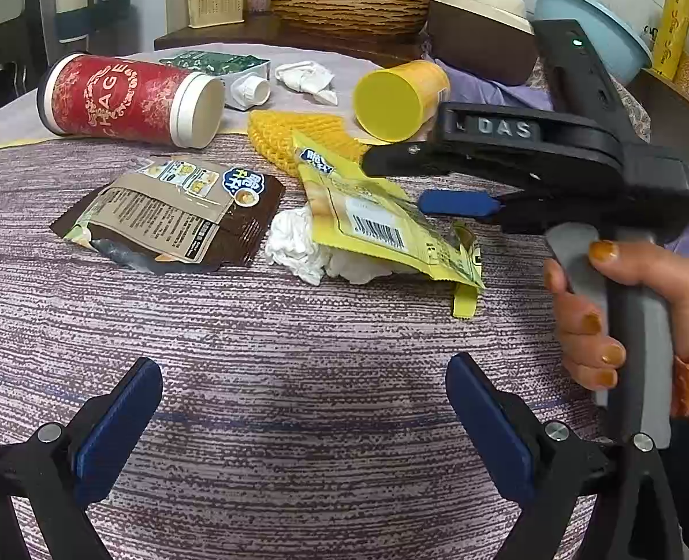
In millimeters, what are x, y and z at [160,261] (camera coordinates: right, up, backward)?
(-101, 9, -177)

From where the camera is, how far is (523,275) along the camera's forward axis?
23.2cm

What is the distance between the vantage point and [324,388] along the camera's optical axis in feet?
0.518

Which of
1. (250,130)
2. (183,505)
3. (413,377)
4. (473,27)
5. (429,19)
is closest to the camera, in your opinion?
(183,505)

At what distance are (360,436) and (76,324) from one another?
15.5 cm

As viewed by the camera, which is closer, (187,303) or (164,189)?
(187,303)

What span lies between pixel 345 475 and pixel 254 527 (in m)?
0.043

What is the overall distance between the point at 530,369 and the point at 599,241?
0.086 meters

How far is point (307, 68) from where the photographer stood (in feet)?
1.230

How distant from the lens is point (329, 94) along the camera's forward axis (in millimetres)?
347

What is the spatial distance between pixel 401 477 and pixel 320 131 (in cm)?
25.3

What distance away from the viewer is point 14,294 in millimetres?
145

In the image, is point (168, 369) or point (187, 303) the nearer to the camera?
point (168, 369)

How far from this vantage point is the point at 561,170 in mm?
120

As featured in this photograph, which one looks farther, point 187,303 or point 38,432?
point 187,303

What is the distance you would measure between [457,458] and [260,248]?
0.158 metres

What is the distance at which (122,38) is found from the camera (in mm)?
592

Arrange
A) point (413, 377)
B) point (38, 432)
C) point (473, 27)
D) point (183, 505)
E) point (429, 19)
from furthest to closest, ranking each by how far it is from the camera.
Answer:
1. point (429, 19)
2. point (473, 27)
3. point (413, 377)
4. point (183, 505)
5. point (38, 432)

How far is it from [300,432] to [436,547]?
8.1 cm

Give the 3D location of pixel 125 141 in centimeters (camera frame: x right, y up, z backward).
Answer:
(-19.6, 12.5, -25.9)

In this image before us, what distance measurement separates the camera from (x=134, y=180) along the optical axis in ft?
0.630

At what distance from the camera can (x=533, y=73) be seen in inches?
22.11

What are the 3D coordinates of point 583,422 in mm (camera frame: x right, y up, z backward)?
(143, -85, -162)
